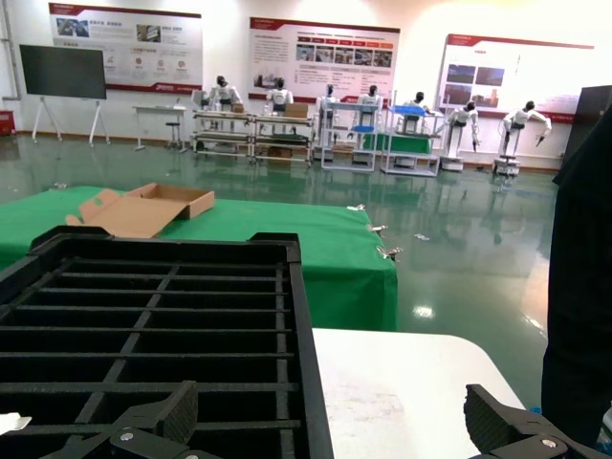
Determine the distance from the spot at pixel (284, 261) to the spot at pixel (346, 17). Measure in feet. Round it. Tell me briefly.
Answer:
approx 27 ft
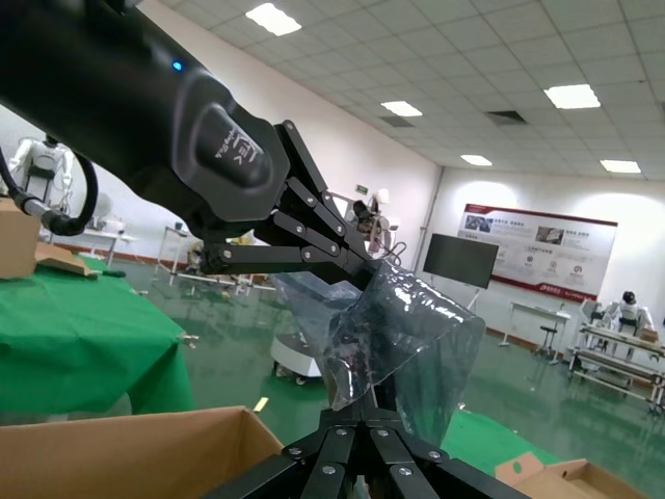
Determine the distance from the spot at pixel (166, 424) to the spot at pixel (523, 286). Measure in feet. Round it. Tell me briefly.
Answer:
approx 30 ft
